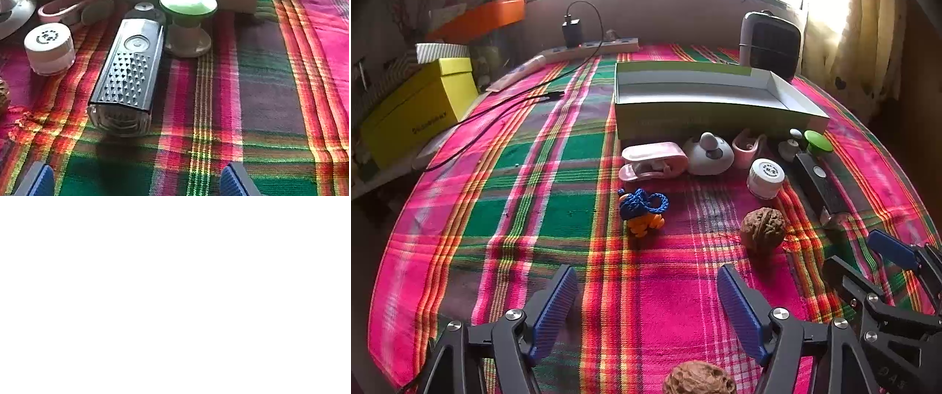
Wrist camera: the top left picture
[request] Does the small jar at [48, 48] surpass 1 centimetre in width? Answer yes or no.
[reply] Yes.
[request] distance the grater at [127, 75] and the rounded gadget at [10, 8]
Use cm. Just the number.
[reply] 10.1
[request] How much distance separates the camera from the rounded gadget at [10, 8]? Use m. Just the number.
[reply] 0.182
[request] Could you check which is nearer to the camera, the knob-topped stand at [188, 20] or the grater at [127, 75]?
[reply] grater
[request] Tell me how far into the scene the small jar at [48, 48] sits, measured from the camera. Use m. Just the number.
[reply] 0.155
